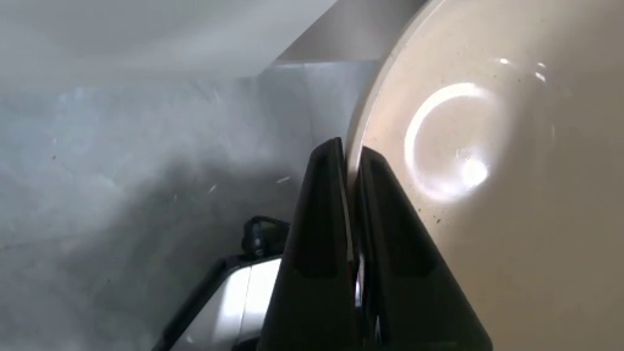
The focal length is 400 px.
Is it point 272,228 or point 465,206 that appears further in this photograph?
point 272,228

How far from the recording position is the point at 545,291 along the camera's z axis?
173 millimetres

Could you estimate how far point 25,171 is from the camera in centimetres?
62.2

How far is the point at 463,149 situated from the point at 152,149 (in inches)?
24.22

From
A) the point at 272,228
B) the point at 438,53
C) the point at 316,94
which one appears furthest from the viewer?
the point at 316,94

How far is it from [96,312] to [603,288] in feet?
2.433

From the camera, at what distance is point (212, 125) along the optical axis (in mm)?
724

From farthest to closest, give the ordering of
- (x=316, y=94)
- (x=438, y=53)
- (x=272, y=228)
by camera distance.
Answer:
(x=316, y=94) > (x=272, y=228) > (x=438, y=53)

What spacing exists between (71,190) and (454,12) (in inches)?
26.64

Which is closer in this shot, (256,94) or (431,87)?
(431,87)

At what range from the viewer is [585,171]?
18.2 centimetres

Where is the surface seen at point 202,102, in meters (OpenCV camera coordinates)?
(-0.195, -0.131, 0.713)

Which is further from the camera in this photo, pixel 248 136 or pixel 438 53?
pixel 248 136

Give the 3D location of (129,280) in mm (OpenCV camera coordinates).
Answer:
(-320, 184, 700)

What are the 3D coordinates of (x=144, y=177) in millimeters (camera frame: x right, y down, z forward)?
(-287, 4, 690)

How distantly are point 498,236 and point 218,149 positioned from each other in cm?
61.3

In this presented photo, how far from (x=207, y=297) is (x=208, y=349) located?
0.068m

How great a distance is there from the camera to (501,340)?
0.522 ft

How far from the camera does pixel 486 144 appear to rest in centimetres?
18.3

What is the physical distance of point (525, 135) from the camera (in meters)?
0.184

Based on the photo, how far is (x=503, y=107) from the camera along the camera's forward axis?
18.0 cm

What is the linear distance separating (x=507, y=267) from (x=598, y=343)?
43mm

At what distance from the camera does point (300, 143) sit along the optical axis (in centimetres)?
79.5
